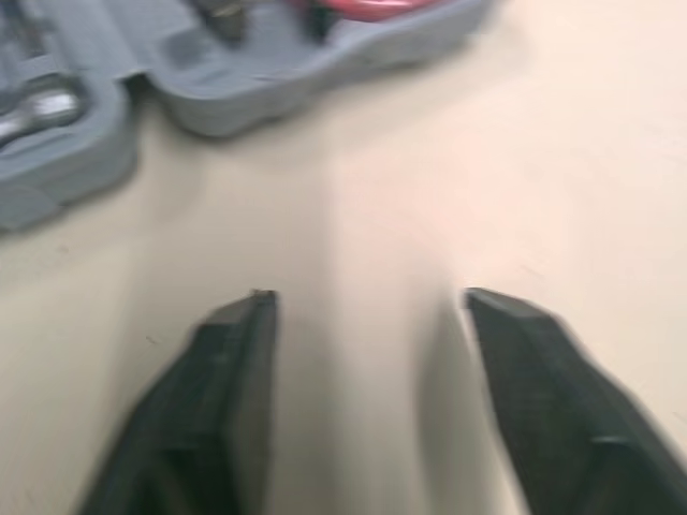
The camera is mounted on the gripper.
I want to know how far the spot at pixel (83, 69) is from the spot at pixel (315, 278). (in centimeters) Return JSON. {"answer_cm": 8.3}
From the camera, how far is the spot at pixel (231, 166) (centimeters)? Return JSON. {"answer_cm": 12.1}
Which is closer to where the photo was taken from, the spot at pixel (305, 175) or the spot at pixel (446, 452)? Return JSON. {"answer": "spot at pixel (446, 452)"}
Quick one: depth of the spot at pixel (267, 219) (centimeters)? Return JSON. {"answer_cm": 11.6}
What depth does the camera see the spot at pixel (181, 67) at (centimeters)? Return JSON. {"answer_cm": 11.5}
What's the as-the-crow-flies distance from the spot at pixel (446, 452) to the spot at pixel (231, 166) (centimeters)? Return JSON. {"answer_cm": 9.3}
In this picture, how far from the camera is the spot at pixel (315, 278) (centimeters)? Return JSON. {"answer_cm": 11.0}
